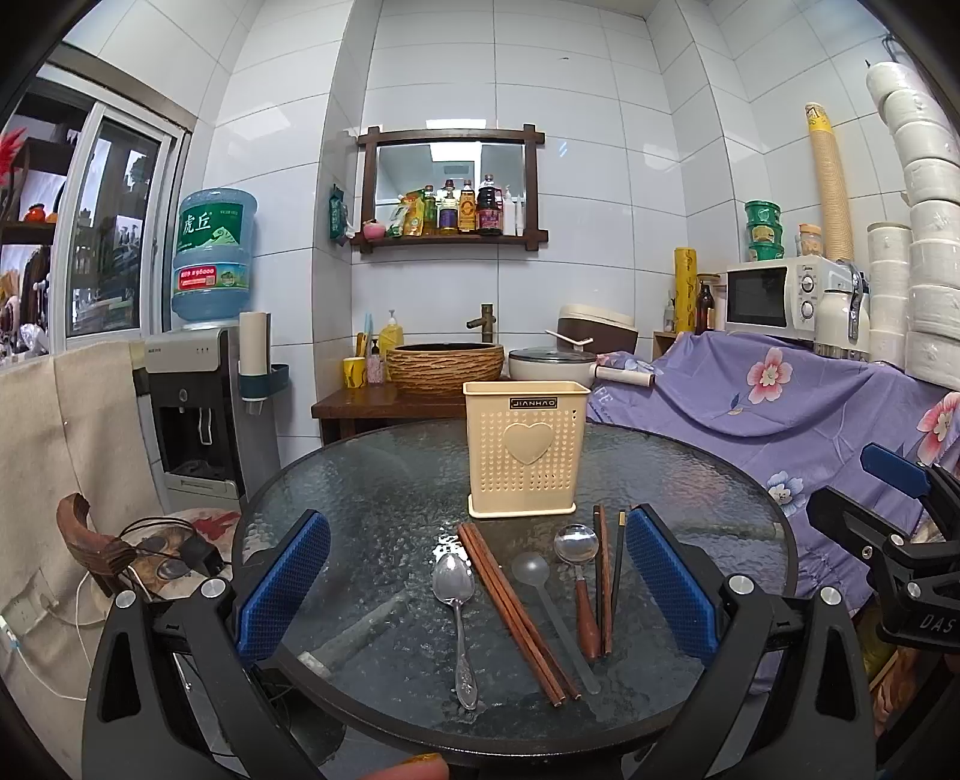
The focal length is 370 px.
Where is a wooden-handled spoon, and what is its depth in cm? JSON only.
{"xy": [576, 547], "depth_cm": 34.1}
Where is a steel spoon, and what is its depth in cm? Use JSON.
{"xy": [454, 588], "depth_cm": 28.8}
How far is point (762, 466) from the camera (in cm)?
68.1
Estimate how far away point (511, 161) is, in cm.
131.5
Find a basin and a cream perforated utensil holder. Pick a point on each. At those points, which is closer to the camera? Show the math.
Basin: at (444, 360), depth: about 104.1 cm
Cream perforated utensil holder: at (525, 450), depth: about 41.8 cm
Depths: 41.8 < 104.1
Closer to the camera: cream perforated utensil holder
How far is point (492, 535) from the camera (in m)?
0.40
